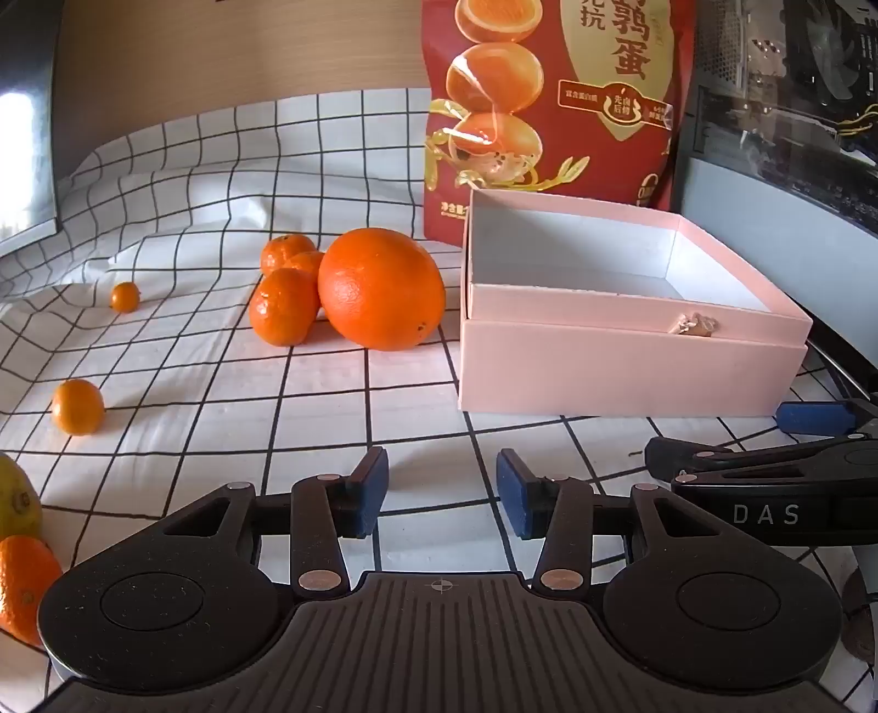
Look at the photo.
Prompt: In a top-bottom mirrored copy of this photo, which side shows the pink box at [574, 295], right or left?
(1) right (2) left
Response: (1) right

Prompt: To move the pink box at [574, 295] toward the middle of the image, do I slide it left or right?
(1) left (2) right
Response: (1) left

